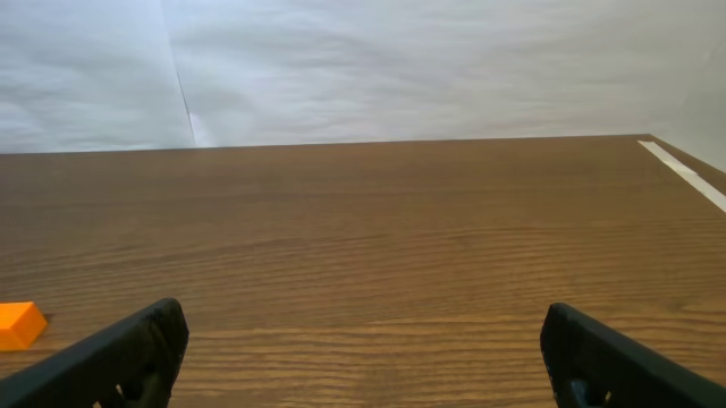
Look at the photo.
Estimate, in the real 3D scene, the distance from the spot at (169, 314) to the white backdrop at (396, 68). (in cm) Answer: 53.6 cm
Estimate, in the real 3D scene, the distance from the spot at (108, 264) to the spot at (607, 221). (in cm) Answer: 54.7 cm
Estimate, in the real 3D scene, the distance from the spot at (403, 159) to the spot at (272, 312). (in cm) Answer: 32.9 cm
